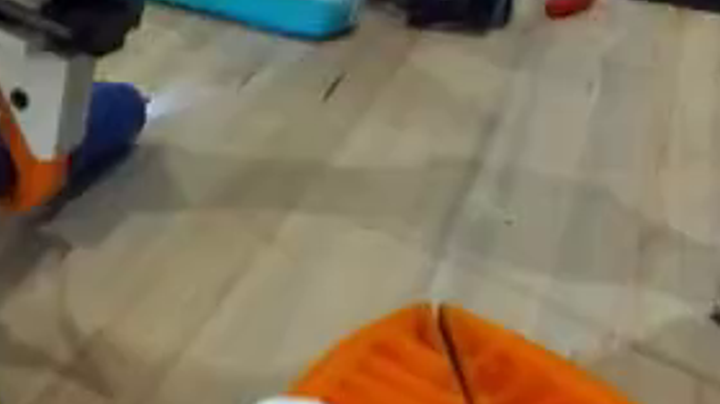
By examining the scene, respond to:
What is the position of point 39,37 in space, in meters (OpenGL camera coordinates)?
(-0.139, 0.072, -0.398)

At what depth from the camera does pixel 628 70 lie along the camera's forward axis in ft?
2.602

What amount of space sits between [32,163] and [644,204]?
0.367 meters

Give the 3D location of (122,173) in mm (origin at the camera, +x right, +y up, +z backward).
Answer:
(-144, 18, -558)

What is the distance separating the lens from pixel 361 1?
0.790 meters

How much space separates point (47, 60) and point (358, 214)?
0.213m

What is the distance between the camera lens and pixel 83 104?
0.430 metres

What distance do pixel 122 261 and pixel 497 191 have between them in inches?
9.46

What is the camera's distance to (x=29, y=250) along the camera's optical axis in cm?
47.7

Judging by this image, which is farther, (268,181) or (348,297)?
(268,181)

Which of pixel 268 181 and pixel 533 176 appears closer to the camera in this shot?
pixel 268 181

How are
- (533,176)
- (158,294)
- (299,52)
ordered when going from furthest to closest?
(299,52), (533,176), (158,294)

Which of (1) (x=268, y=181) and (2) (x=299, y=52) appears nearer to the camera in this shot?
(1) (x=268, y=181)

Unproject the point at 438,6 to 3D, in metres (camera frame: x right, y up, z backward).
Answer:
(0.062, 0.161, -0.817)

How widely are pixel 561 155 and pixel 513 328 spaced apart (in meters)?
0.203

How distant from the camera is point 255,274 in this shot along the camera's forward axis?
487mm

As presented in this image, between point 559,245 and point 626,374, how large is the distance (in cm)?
11.0

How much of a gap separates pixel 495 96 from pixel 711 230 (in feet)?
0.634

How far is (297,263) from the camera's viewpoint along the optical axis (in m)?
0.502

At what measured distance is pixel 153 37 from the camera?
747 millimetres

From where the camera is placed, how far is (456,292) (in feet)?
1.633

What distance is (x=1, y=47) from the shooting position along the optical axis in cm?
40.5

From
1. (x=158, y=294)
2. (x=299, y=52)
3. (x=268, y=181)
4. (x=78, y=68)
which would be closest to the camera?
(x=78, y=68)
